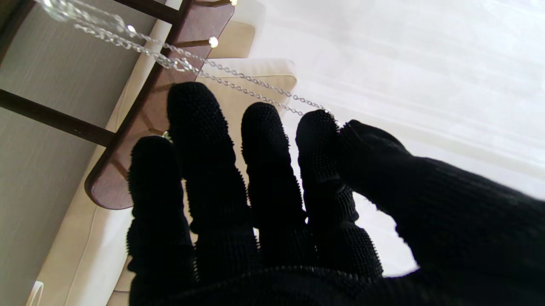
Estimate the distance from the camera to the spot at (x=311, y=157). 3.9 inches
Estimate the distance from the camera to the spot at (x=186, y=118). 3.1 inches
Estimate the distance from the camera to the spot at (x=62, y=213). 15.8 inches
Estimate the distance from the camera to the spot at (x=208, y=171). 3.3 inches
